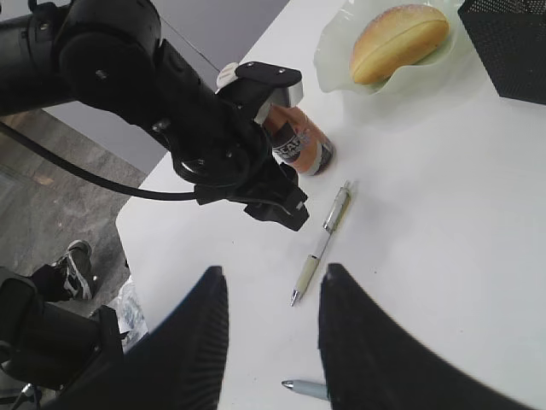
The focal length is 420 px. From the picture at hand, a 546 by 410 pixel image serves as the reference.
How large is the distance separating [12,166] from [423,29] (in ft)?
19.63

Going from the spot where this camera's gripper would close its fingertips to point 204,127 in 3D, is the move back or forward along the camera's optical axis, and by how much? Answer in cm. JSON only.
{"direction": "forward", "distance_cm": 19.3}

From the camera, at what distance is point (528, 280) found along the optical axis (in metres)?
0.31

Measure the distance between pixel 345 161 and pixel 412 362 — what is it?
1.408 ft

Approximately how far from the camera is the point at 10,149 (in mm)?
5167

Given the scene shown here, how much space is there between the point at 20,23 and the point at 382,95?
37.9cm

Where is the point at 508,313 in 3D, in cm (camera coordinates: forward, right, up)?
(30.5, 16.9, -9.1)

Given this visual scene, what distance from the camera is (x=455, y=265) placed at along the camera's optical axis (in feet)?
1.14

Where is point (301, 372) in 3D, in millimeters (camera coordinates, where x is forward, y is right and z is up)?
(390, 25, -170)

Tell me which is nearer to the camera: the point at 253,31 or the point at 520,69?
the point at 520,69

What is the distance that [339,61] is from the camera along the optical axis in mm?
547

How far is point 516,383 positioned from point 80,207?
11.067 feet

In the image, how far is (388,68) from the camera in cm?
48.2

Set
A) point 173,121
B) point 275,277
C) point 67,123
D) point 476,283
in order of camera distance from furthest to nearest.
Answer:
point 67,123, point 275,277, point 476,283, point 173,121

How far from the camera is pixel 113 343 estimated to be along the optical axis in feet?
1.91

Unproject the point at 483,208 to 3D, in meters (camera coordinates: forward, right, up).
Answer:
(0.357, 0.177, -0.017)

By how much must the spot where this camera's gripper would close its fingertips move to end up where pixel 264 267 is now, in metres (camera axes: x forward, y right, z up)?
(0.370, -0.011, -0.068)

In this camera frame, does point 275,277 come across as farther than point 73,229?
No

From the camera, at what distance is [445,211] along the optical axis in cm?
37.7

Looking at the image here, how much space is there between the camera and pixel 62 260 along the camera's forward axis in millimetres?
2292

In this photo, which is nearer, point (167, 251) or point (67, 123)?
point (167, 251)

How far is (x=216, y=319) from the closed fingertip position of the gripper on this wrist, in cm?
2.8

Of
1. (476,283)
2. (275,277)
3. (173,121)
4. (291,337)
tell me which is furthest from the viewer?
(275,277)

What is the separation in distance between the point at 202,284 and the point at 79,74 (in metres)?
0.21

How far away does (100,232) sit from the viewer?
2754mm

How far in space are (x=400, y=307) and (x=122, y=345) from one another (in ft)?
1.36

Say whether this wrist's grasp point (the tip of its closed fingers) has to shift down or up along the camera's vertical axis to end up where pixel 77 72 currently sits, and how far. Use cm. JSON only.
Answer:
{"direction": "up", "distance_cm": 9.8}
